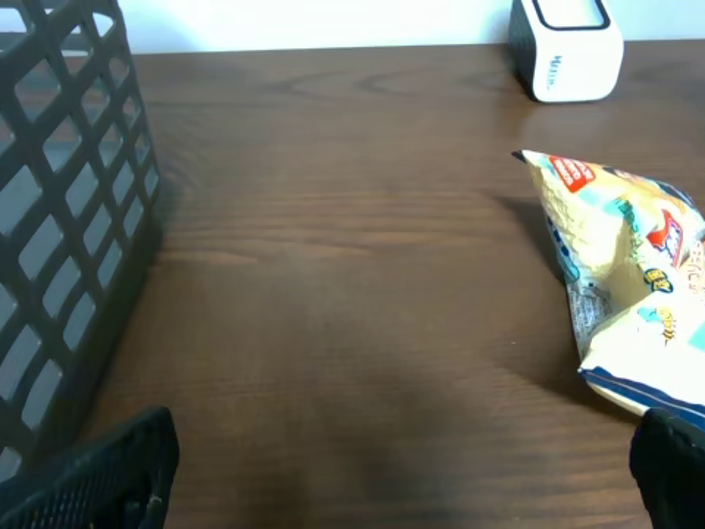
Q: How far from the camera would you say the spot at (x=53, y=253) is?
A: Approx. 20.0 cm.
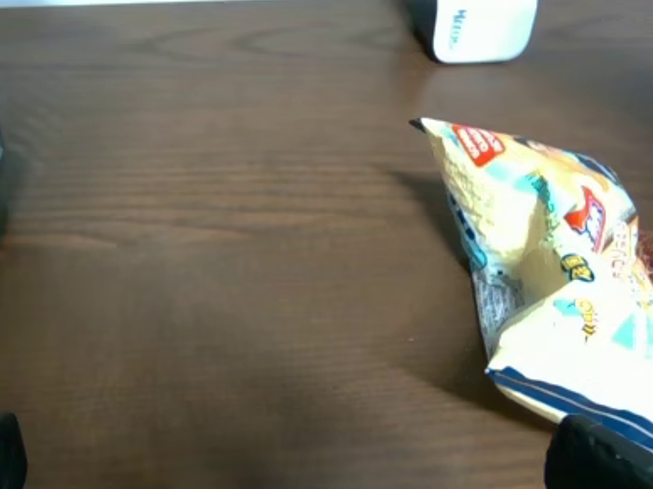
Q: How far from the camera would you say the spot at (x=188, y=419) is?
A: Approx. 23.4 cm.
